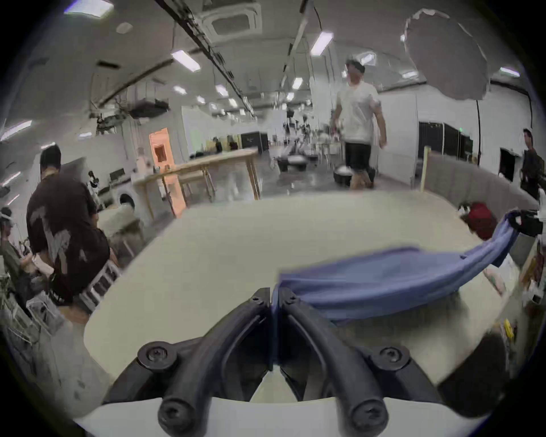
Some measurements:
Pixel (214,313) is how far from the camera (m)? 0.37 m
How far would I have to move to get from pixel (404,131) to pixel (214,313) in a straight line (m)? 3.42 m
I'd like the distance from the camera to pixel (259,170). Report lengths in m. 4.57 m
